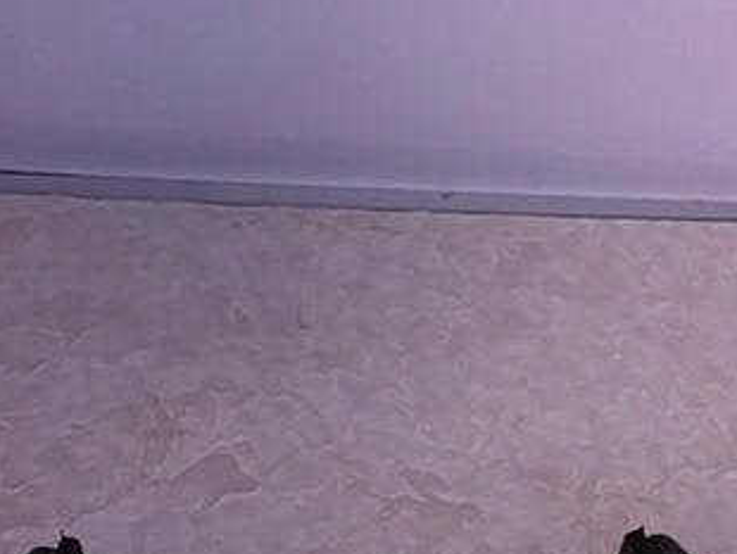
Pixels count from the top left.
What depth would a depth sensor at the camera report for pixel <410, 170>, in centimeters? approx. 60.9 cm
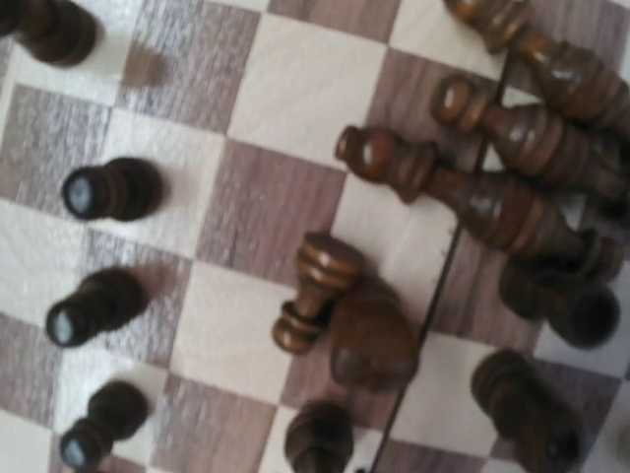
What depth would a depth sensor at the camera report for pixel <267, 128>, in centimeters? approx. 11.5 cm
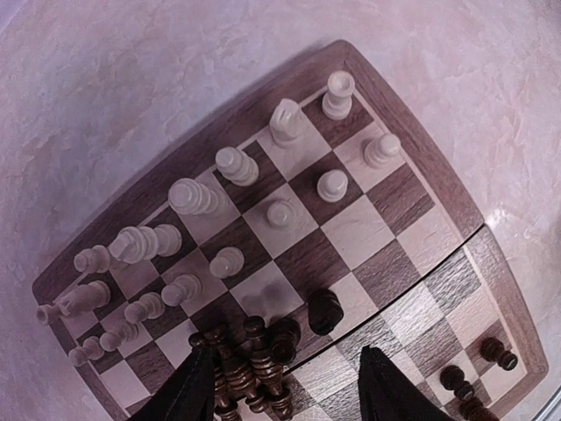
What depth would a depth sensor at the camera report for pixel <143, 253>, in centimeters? approx. 12.7 cm
